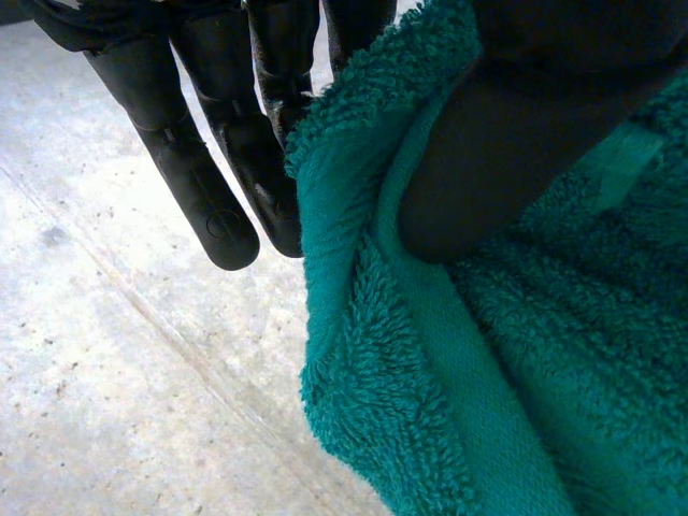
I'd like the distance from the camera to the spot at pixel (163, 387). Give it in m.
0.67
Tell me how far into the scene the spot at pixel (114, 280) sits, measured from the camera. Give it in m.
0.76
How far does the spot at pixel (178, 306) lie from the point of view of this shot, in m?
0.76
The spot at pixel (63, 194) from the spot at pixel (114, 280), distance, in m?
0.24
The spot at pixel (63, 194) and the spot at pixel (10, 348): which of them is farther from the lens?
spot at pixel (63, 194)
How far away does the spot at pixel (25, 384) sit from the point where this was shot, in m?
0.64
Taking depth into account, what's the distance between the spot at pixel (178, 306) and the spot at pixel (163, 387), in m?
0.15
